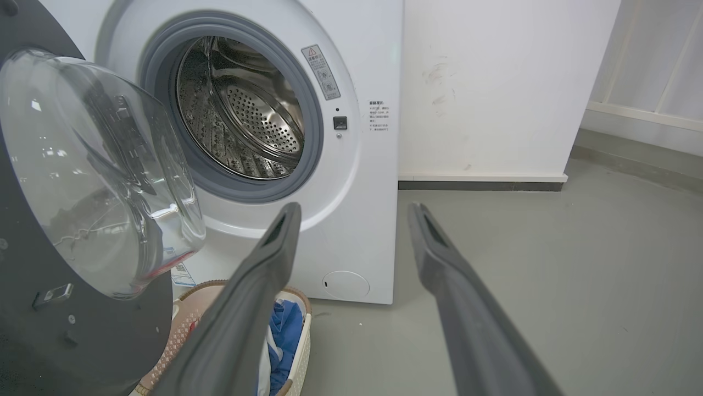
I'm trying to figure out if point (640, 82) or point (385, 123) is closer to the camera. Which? point (385, 123)
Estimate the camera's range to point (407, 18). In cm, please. 85.1 cm
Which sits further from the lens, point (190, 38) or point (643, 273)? point (643, 273)
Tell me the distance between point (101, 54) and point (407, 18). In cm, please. 79.8 cm
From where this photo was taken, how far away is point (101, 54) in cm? 44.2 cm
